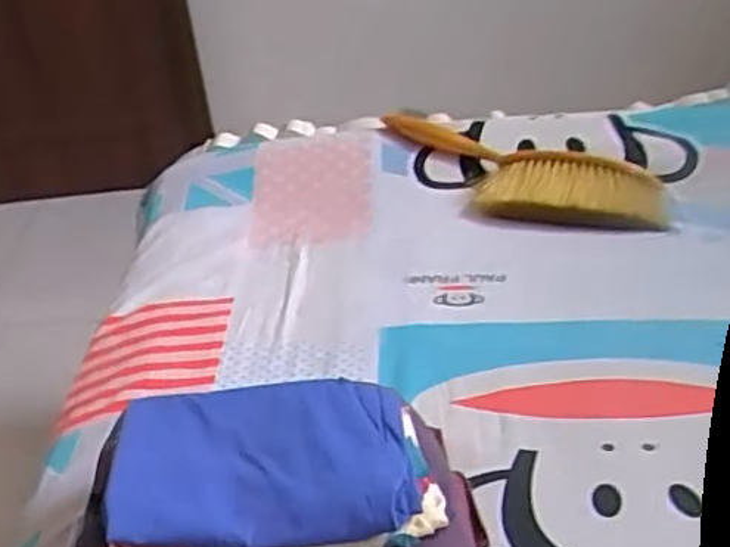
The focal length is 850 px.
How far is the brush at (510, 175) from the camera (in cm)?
109.7
